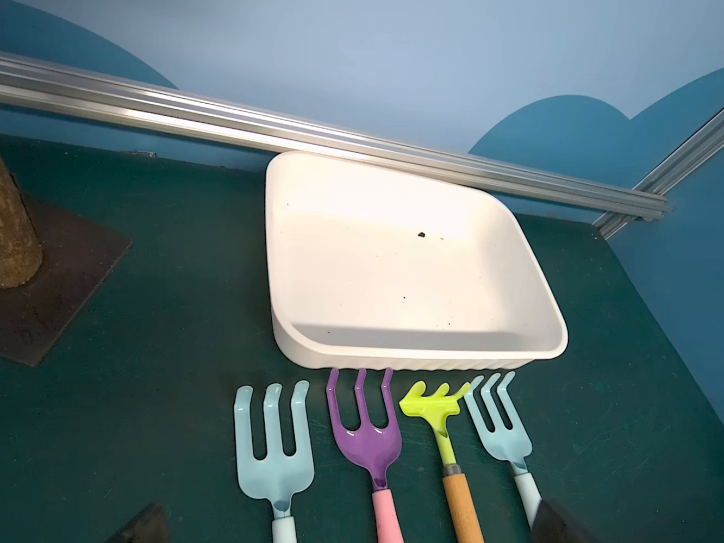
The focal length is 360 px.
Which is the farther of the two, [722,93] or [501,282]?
[722,93]

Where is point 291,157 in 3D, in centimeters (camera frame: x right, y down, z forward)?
(-8.0, -11.7, 41.3)

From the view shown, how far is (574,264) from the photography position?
2.056 ft

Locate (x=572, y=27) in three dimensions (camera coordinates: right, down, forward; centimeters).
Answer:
(25.0, -27.0, 45.7)

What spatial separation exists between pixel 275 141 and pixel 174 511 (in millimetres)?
344

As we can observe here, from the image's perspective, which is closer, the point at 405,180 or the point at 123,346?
the point at 123,346

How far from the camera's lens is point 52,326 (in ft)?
0.960

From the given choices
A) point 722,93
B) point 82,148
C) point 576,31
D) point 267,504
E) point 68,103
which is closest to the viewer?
point 267,504

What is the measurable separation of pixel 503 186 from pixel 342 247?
0.265 metres

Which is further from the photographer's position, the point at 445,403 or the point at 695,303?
the point at 695,303

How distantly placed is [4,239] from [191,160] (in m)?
0.239

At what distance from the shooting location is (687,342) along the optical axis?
2.077 feet

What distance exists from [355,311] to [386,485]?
0.546 feet

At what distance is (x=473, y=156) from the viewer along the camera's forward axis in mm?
527

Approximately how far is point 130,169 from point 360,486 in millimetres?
396

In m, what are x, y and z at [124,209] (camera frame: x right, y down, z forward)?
(-0.249, -0.060, 0.378)

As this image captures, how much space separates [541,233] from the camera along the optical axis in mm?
640

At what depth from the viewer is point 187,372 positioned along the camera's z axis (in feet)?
1.034

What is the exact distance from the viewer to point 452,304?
1.543ft

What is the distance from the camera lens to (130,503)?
25.3 cm

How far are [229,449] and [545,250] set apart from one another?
1.810 ft

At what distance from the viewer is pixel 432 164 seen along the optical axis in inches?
19.62

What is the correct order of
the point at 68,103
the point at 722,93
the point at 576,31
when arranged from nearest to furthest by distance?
the point at 68,103, the point at 576,31, the point at 722,93
